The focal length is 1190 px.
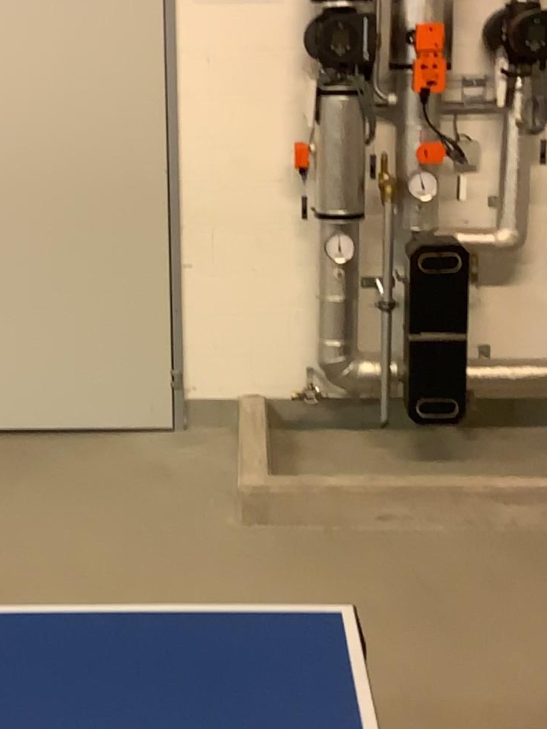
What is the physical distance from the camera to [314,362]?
14.1ft

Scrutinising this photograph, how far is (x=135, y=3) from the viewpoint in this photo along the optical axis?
3836mm

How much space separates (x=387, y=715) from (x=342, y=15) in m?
2.15

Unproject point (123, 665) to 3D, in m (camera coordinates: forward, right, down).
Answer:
(1.41, -0.17, 0.35)

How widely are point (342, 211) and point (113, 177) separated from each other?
794mm

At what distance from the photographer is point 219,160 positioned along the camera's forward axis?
403 cm

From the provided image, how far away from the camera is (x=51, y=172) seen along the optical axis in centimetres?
400

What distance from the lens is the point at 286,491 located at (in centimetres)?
369

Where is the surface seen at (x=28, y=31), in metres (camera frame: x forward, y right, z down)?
(3.85, -0.81, -1.10)

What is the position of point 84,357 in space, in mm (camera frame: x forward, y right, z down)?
(4213, -670, -27)

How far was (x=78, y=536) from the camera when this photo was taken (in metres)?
3.46

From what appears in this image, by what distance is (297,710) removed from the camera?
133 centimetres

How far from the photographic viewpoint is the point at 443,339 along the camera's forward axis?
4.02 m

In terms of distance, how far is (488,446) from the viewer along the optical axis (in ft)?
13.3
